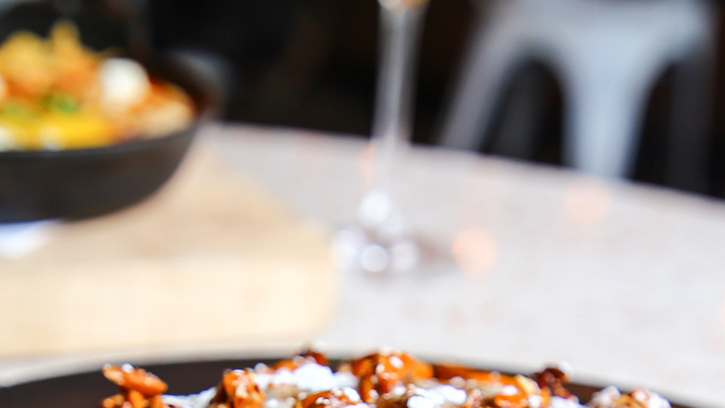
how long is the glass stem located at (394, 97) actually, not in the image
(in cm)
9.2 cm, roughly.
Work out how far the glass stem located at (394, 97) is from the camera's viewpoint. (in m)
Somewhere near 0.822 m.
